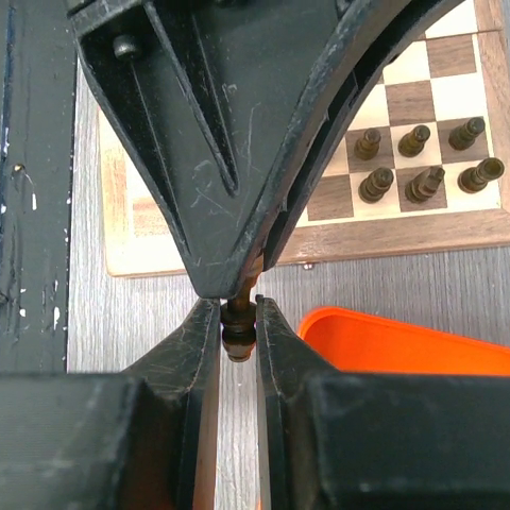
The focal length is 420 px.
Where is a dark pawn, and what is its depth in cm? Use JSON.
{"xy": [475, 177], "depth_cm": 25.5}
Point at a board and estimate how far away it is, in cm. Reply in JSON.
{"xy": [449, 79], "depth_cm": 27.8}
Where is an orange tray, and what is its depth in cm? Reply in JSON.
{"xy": [357, 342], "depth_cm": 29.1}
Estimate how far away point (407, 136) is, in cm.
26.7
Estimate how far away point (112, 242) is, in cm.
29.5
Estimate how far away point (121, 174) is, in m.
0.30
